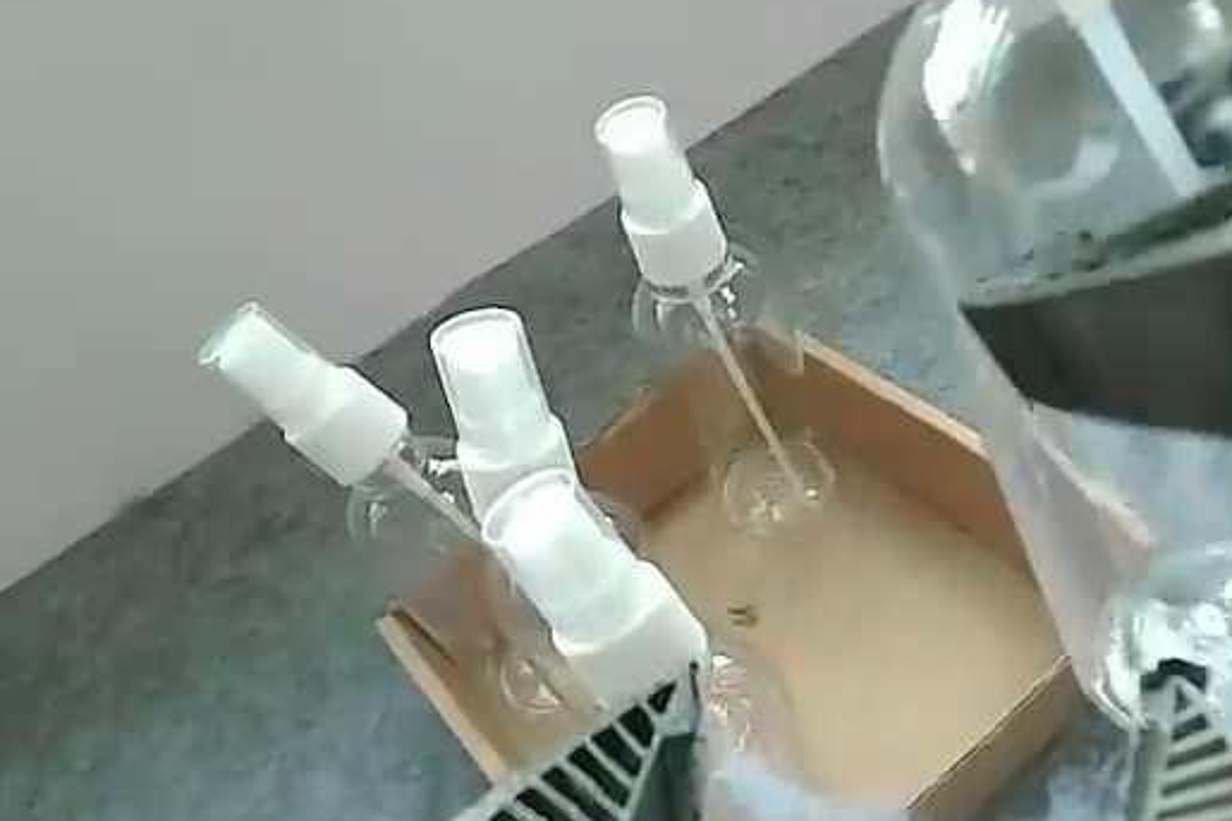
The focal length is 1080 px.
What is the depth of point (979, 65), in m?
0.10
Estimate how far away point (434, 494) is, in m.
0.26
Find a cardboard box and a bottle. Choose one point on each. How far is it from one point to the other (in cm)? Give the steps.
Cardboard box: at (905, 625), depth: about 30.8 cm
Bottle: at (405, 515), depth: about 26.2 cm
Difference across the image: about 13.2 cm
Depth difference = 30.8 - 26.2 = 4.6 cm
Total distance = sqrt(difference across the image^2 + depth difference^2) = sqrt(13.2^2 + 4.6^2) = 14.0 cm
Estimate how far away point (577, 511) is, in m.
0.17
